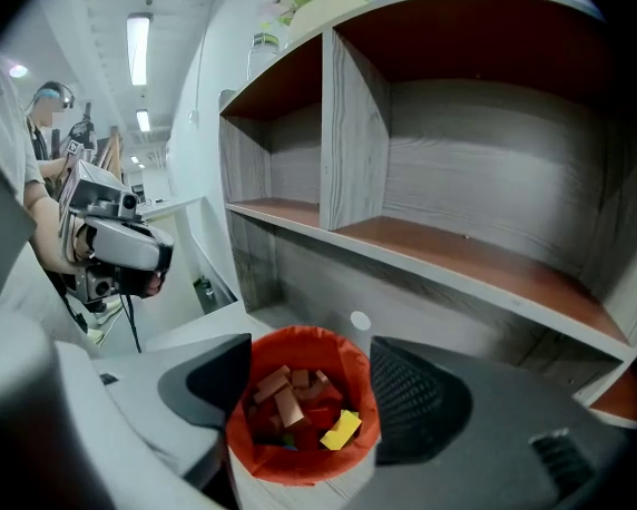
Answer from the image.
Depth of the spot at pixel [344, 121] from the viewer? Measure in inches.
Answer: 5.0 in
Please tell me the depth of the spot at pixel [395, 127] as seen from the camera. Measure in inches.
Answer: 7.2 in
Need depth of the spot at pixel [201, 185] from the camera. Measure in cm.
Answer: 92.9 cm
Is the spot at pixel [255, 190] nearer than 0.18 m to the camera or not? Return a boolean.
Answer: False
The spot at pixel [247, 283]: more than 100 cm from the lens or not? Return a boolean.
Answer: False
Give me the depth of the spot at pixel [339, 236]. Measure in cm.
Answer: 14.9 cm
